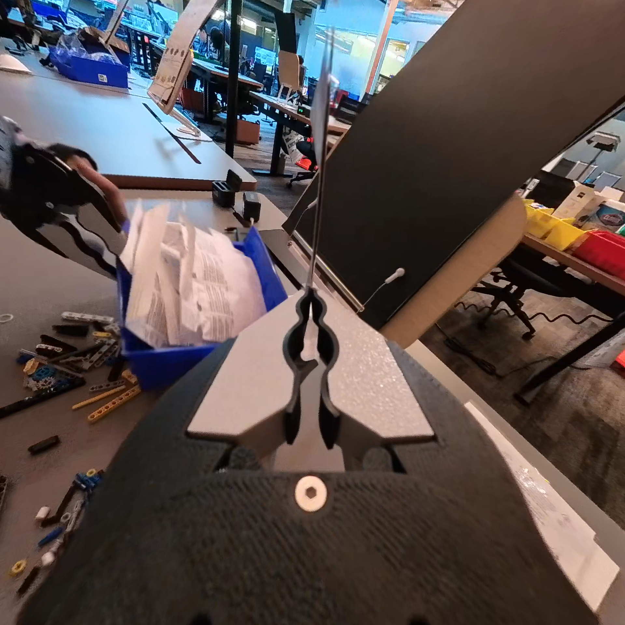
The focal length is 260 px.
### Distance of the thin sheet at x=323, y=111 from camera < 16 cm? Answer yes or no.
Yes

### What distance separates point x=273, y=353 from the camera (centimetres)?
8.9

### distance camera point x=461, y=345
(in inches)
69.3

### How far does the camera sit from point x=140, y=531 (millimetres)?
45

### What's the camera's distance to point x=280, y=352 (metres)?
0.089

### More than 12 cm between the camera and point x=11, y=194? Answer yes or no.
Yes

